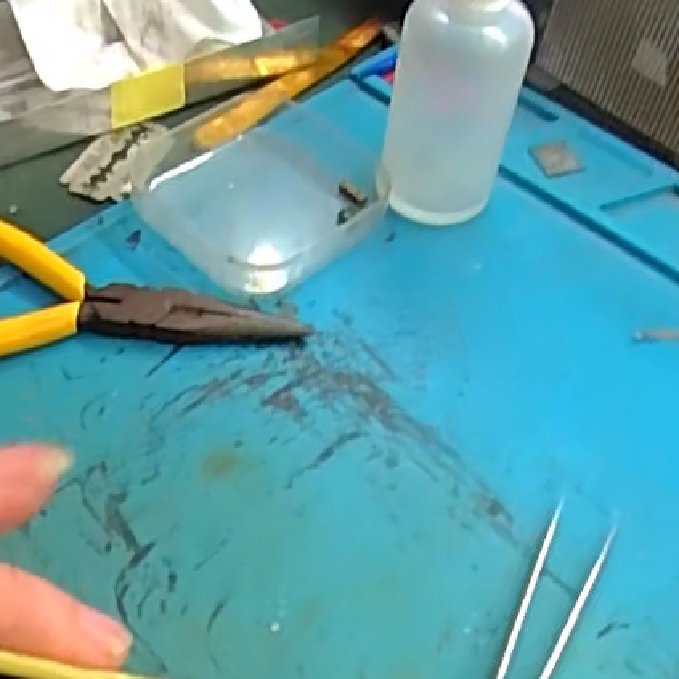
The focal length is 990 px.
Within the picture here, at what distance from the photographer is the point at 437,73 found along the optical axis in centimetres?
27.0

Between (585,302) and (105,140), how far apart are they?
6.18 inches

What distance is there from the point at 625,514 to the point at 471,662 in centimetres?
5.6

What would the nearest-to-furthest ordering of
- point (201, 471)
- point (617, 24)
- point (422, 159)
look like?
point (201, 471)
point (422, 159)
point (617, 24)

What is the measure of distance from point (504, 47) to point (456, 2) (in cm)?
1.7

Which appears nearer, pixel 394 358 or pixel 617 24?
pixel 394 358

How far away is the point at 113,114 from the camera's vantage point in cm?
32.0

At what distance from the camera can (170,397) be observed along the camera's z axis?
249 millimetres

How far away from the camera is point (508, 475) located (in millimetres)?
244

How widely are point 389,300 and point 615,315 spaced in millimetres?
64

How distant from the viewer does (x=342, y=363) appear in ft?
0.863

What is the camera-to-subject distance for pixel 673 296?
0.290 meters

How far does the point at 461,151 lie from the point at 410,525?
113 mm

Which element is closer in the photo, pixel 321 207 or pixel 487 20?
pixel 487 20

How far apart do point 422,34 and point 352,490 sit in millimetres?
123

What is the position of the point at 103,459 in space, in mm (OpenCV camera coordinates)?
(-57, 29, 234)

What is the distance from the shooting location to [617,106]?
1.118ft

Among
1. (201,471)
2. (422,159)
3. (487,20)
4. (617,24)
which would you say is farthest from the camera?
(617,24)

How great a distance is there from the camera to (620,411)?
26.0 cm

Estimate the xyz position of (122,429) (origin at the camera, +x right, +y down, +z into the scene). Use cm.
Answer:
(-5.4, 2.2, 24.3)

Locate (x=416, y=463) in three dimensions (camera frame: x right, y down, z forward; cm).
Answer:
(1.9, 3.1, 24.4)

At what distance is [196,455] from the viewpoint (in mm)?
240

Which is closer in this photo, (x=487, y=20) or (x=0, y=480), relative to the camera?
(x=0, y=480)
